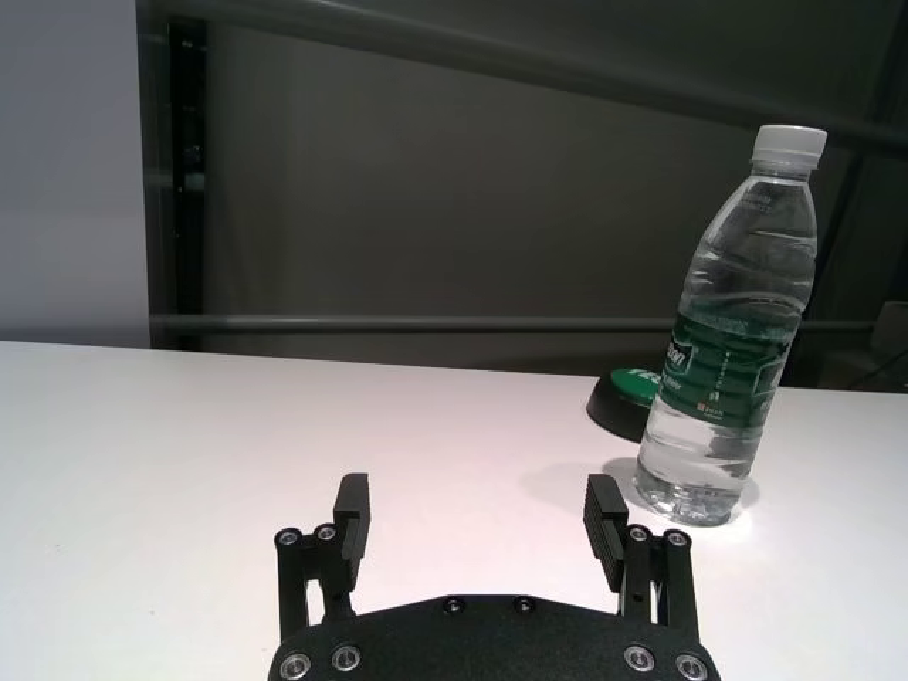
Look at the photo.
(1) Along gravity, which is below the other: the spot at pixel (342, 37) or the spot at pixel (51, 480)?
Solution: the spot at pixel (51, 480)
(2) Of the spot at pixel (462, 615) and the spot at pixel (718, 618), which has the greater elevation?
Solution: the spot at pixel (462, 615)
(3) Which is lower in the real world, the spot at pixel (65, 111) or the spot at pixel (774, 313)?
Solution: the spot at pixel (774, 313)
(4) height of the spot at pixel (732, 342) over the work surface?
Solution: 11.0 centimetres
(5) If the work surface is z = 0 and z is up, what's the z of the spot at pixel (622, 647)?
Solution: 10.3 centimetres
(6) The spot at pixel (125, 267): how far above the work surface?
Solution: 6.2 centimetres
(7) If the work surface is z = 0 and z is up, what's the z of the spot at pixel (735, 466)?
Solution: 4.2 centimetres
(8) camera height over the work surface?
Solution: 18.0 centimetres
